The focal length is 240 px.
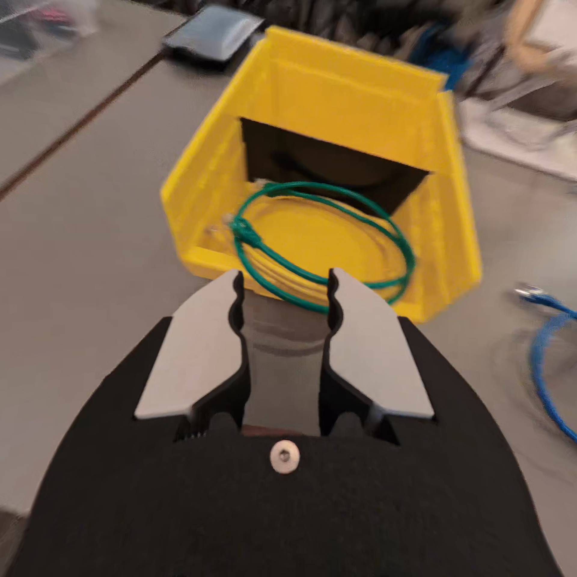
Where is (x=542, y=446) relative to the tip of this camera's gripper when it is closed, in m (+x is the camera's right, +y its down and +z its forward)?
(0.225, 0.149, 0.071)

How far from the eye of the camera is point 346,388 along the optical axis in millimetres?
66

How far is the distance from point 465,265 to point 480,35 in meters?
2.523

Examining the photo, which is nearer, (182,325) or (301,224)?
(182,325)

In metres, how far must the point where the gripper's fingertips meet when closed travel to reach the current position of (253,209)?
0.171

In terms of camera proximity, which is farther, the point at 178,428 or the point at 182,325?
the point at 182,325

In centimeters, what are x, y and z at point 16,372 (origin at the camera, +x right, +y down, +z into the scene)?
(-21.0, 6.5, 18.7)

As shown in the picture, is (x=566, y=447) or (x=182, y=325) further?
(x=566, y=447)

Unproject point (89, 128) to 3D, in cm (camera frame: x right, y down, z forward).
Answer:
(-25.7, -20.7, 31.3)

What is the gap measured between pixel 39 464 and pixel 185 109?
430mm

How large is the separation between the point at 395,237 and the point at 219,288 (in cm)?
20.5

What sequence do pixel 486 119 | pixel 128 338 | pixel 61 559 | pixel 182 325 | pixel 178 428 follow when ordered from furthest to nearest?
pixel 486 119
pixel 128 338
pixel 182 325
pixel 178 428
pixel 61 559

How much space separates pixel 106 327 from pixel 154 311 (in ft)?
0.130

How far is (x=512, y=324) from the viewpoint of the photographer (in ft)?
0.873

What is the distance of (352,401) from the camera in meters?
0.066

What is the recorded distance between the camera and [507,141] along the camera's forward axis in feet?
1.432

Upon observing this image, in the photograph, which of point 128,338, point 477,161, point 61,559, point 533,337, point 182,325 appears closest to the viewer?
point 61,559

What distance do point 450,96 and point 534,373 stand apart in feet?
1.797

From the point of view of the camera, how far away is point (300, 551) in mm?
38

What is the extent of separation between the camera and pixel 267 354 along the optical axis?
21.8 centimetres

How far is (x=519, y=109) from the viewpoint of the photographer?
6.610 ft

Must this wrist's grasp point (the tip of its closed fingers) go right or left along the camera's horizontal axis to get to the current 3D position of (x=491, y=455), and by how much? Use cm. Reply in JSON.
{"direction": "right", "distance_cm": 4.6}

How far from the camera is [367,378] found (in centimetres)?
6.9

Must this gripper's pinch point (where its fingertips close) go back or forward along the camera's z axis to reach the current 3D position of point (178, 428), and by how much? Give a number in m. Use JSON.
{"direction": "back", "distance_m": 0.085}

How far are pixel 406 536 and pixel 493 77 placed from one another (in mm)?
2661

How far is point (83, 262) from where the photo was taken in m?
0.233

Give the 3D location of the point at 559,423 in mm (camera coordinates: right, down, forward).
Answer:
(243, 121, 217)
